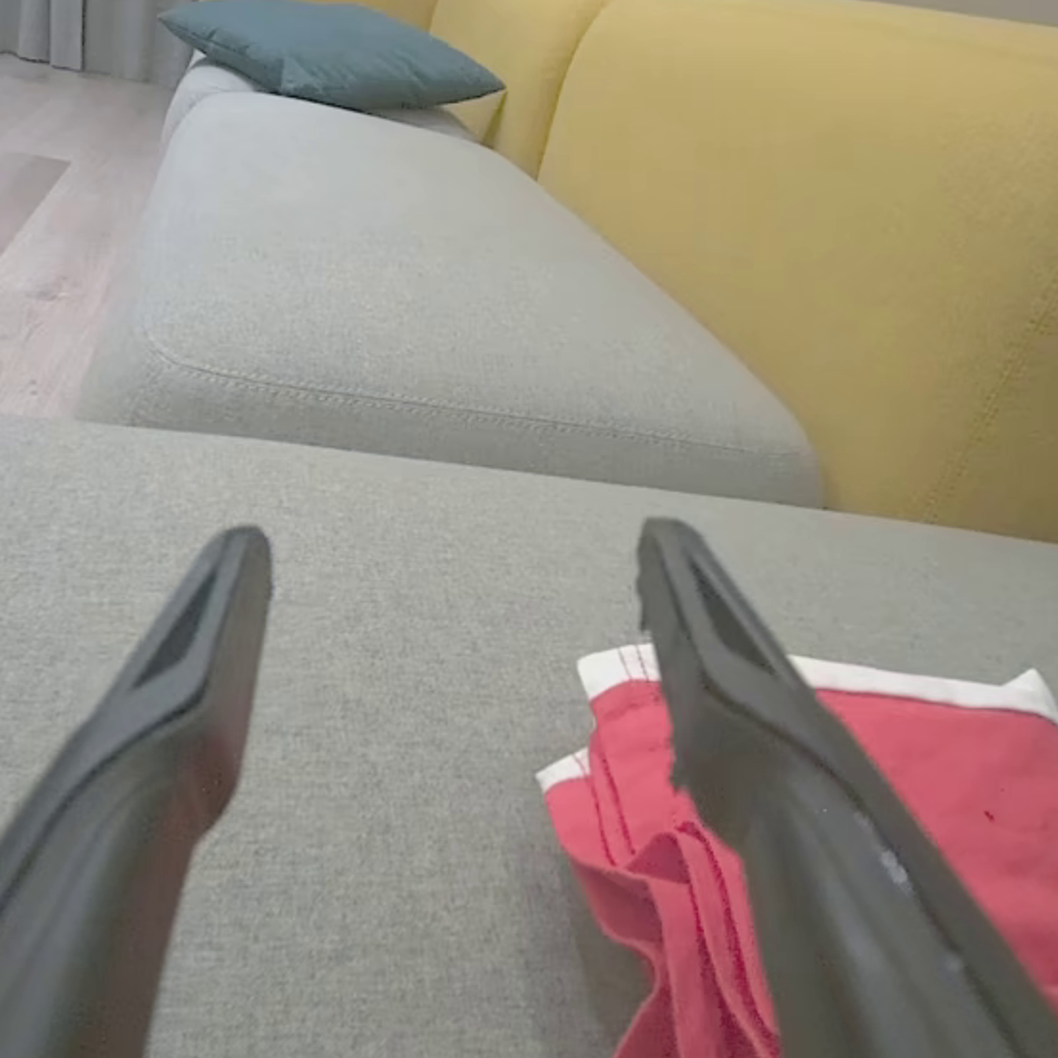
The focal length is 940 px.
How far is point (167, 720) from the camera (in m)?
0.078
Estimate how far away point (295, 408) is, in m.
0.606
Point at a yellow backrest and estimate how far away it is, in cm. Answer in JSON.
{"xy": [1013, 232], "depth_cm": 65.1}
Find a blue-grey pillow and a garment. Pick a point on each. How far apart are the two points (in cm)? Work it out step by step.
Blue-grey pillow: at (333, 54), depth ≈ 158.7 cm
Garment: at (961, 739), depth ≈ 24.3 cm
Offset across the image ≈ 84.7 cm
Depth offset = 158.7 - 24.3 = 134.4 cm
Total distance = √(offset across the image² + depth offset²) = √(84.7² + 134.4²) = 158.9 cm
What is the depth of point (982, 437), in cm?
68.3
